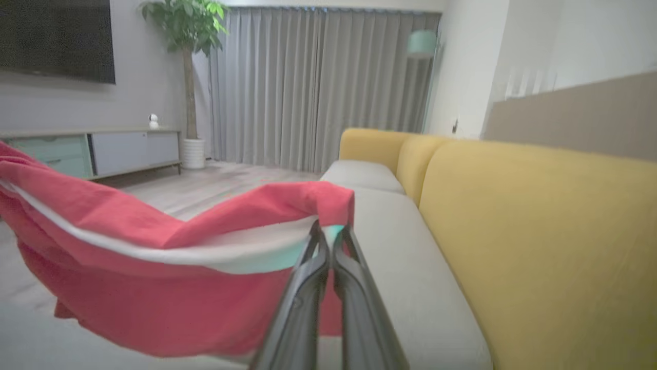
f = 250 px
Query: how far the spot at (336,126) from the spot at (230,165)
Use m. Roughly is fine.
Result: 1.6 m or so.
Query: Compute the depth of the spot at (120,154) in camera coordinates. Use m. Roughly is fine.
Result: Estimated at 2.1 m.
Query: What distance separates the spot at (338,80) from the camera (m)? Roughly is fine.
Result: I'd estimate 3.3 m.
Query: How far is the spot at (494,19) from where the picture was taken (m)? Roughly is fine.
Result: About 1.5 m from the camera.
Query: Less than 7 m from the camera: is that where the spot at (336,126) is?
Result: Yes.
